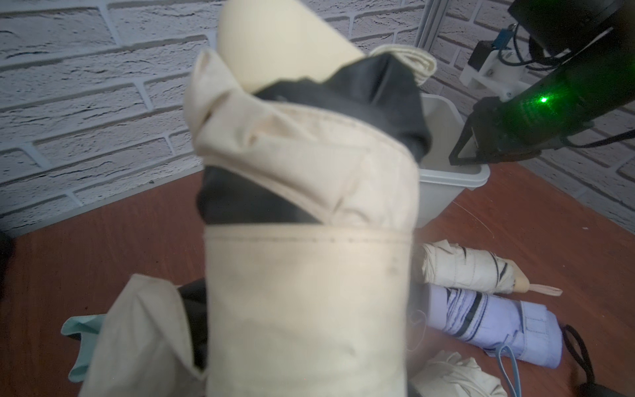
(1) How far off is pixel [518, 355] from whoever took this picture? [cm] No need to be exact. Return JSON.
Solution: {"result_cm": 28}
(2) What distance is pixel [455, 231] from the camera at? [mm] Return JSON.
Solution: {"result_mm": 412}
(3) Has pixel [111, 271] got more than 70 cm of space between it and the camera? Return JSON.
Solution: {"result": false}
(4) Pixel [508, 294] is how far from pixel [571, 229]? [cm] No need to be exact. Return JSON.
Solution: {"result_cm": 23}
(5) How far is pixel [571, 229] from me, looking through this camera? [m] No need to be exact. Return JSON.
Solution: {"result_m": 0.43}
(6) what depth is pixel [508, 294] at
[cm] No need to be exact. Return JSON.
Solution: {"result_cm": 35}
